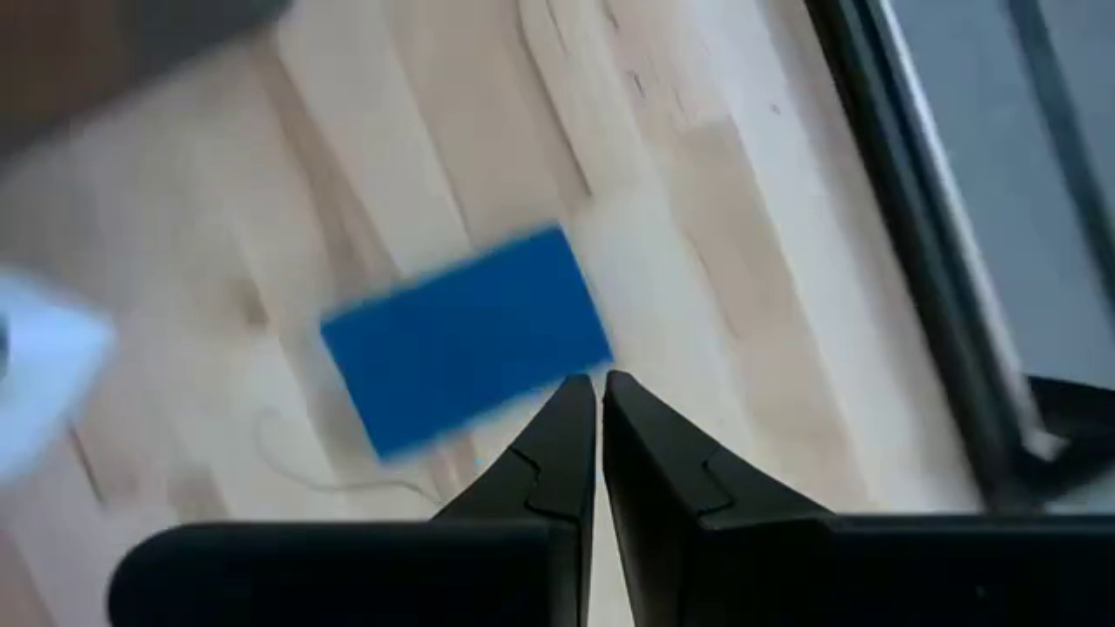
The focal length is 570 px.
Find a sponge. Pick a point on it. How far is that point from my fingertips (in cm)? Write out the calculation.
Where the fingertips would meet: at (609, 408), depth ≈ 10.9 cm
Sponge: at (464, 340), depth ≈ 24.3 cm
Forward = object depth - fingertip depth = 24.3 - 10.9 = 13.4 cm
Right of the fingertips ≈ -4.9 cm
Down from the fingertips ≈ -0.6 cm
Straight-line distance = √(forward² + right² + down²) = √(13.4² + (-4.9)² + (-0.6)²) = 14.3 cm
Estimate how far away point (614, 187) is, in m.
0.253
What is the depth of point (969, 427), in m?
0.268
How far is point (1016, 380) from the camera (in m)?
0.271
